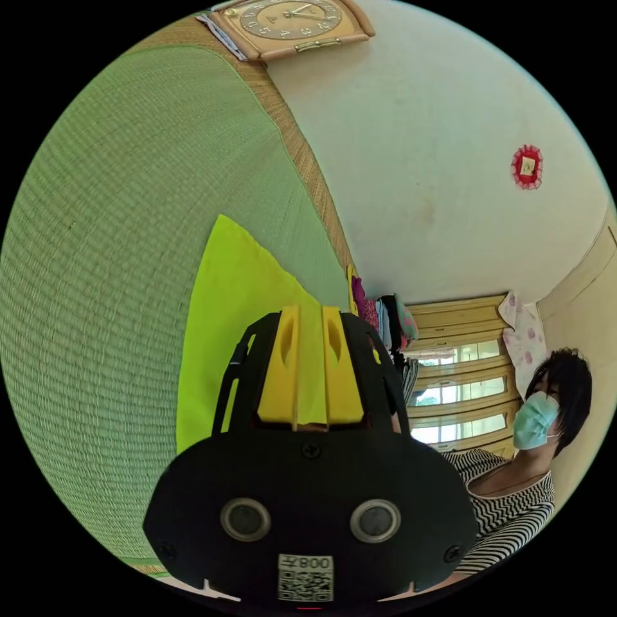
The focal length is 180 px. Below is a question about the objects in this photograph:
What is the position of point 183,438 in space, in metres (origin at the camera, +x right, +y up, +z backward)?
(-0.109, -0.107, -0.109)

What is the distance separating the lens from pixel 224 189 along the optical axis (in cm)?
18.8

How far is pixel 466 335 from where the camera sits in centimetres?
135.4

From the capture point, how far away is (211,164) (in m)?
0.160

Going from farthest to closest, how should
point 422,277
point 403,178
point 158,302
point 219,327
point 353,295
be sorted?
1. point 422,277
2. point 353,295
3. point 403,178
4. point 219,327
5. point 158,302

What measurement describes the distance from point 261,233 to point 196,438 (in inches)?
11.16

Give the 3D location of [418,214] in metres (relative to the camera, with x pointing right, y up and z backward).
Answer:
(0.556, 0.509, -0.755)

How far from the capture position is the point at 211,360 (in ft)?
0.505

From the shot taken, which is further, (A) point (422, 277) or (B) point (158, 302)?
(A) point (422, 277)

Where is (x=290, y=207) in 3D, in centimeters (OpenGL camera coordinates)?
(-4.6, 23.6, -36.3)

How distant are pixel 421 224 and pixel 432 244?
7.93 inches

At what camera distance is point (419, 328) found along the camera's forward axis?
158.5 centimetres

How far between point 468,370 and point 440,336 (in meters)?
0.448

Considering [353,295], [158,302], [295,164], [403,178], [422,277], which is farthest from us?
[422,277]

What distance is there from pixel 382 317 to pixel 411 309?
0.636 meters

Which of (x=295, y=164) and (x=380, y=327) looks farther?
(x=380, y=327)

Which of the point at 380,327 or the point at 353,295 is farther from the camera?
the point at 380,327

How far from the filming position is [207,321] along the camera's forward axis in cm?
15.7

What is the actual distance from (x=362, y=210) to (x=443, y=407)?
1777 millimetres

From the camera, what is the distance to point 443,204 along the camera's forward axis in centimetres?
65.1

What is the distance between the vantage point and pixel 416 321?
1.618 meters

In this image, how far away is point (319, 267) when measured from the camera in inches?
20.04

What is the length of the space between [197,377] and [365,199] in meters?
0.919
